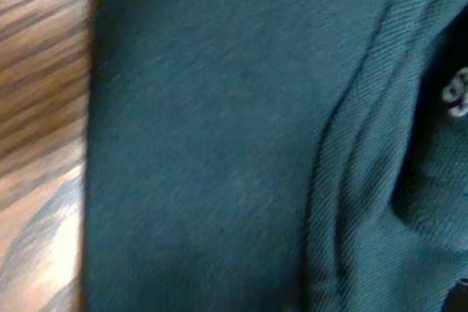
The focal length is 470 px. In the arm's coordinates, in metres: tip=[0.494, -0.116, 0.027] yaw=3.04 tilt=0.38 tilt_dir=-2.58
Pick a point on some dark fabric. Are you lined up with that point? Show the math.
Dark fabric: at (377, 25)
Where the gripper would land: (188, 239)
Error right in the picture ≈ 0.043 m
Error up in the picture ≈ 0.054 m
Picture right, in the arm's axes = (cos(yaw), sin(yaw)) = (cos(3.04), sin(3.04)) = (-0.995, 0.101)
Picture up, in the arm's axes = (-sin(yaw), cos(yaw)) = (-0.101, -0.995)
Move = error right × picture right + error up × picture up = 0.043 × (-0.995, 0.101) + 0.054 × (-0.101, -0.995) = (-0.048, -0.049) m
New position = tip + move = (0.494, -0.116) + (-0.048, -0.049) = (0.446, -0.165) m
Distance to move = √((-0.048)² + (-0.049)²) = 0.069 m
Lined up (within 0.02 m)? 0.069 ≥ 0.02, so no
